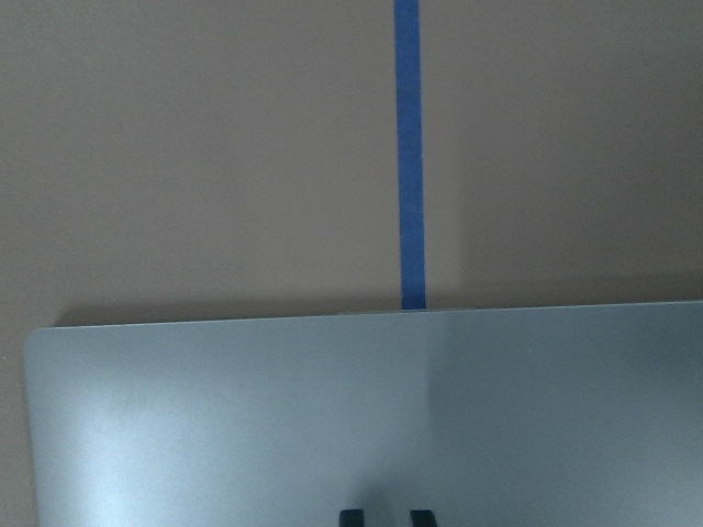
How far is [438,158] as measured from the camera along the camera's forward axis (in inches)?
8.07

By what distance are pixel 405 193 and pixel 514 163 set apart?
0.147 feet

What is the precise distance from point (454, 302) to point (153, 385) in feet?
0.417

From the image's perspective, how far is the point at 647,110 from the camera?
7.94 inches

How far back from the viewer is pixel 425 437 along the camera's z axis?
8.10 inches

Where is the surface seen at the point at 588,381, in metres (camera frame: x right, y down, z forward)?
(0.094, 0.046, 0.203)

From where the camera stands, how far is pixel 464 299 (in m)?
0.208

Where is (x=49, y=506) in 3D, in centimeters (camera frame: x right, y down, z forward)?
(-12.6, 10.0, 21.2)

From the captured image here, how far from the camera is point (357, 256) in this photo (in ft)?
0.683

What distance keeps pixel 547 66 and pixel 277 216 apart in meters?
0.123

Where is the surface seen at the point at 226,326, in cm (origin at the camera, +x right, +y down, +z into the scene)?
(-5.0, 2.4, 20.6)

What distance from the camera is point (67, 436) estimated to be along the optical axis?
0.210 m

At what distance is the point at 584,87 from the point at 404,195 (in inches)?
3.25

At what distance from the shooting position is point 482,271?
0.207 m

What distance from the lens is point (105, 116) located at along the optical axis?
207 mm

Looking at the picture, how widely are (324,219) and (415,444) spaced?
0.098 meters

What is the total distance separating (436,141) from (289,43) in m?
0.070

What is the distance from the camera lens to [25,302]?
0.212 meters
